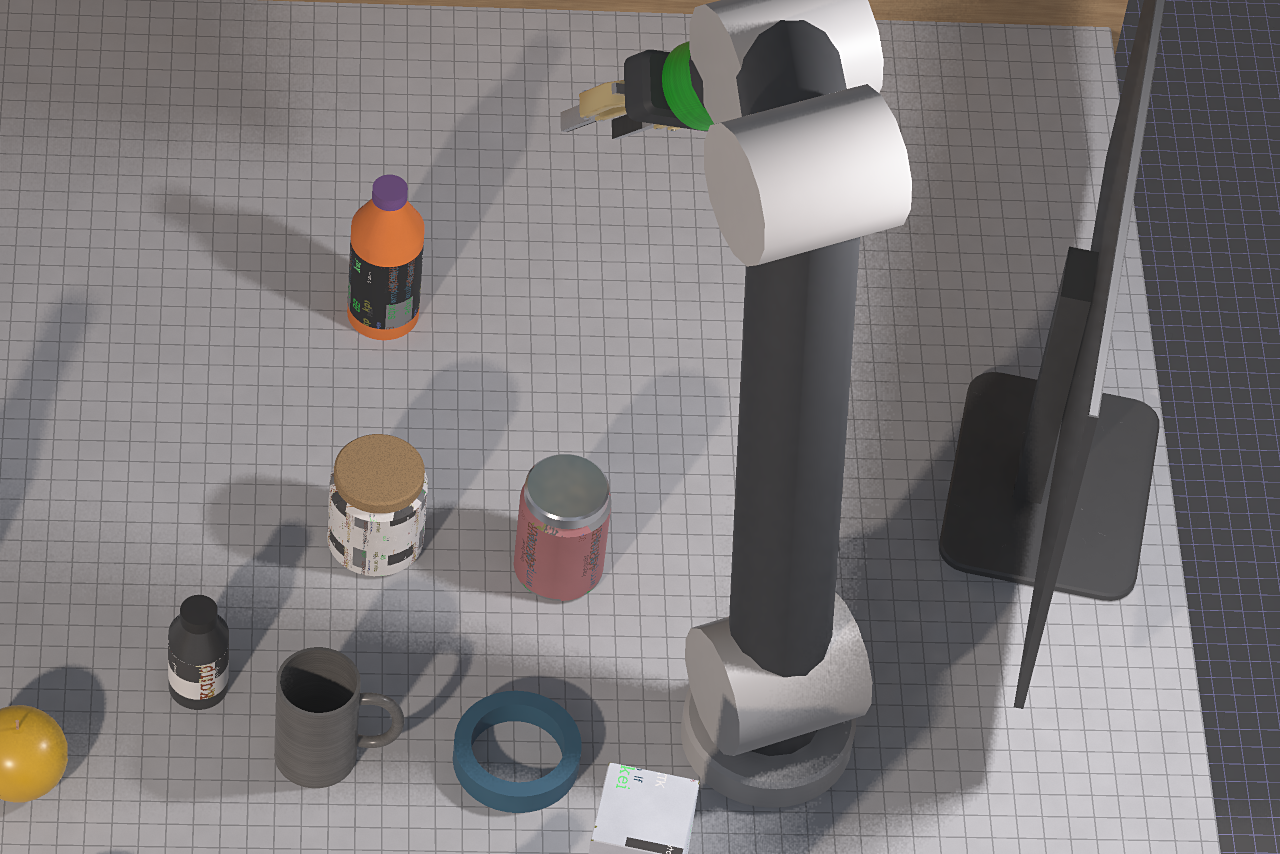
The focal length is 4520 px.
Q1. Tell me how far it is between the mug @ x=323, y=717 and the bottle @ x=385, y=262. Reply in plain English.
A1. Straight line: 0.47 m.

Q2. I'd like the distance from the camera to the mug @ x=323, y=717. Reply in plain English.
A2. About 3.56 m from the camera.

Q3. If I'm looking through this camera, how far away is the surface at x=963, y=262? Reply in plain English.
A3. Depth: 4.04 m.

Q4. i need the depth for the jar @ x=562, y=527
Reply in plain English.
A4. About 3.69 m from the camera.

